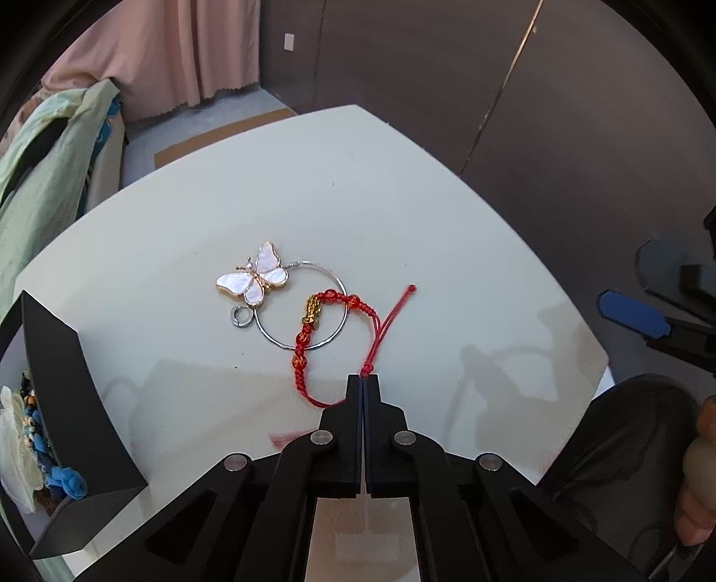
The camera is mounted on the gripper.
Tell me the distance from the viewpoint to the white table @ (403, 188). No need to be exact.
193 mm
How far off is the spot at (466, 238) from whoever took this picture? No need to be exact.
179 mm
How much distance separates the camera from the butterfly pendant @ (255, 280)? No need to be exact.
143 mm
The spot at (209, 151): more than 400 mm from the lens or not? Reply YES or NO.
NO
